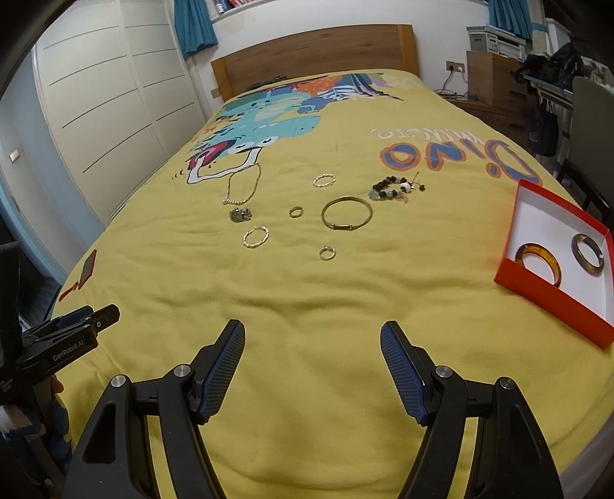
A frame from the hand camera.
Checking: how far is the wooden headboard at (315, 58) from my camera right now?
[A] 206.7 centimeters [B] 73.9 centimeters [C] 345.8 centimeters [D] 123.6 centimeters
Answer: [D]
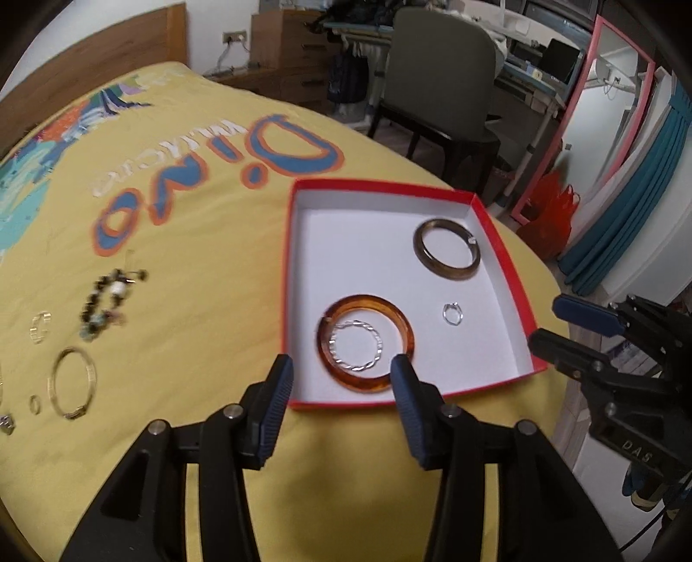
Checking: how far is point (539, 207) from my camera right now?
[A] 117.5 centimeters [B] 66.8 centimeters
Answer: [A]
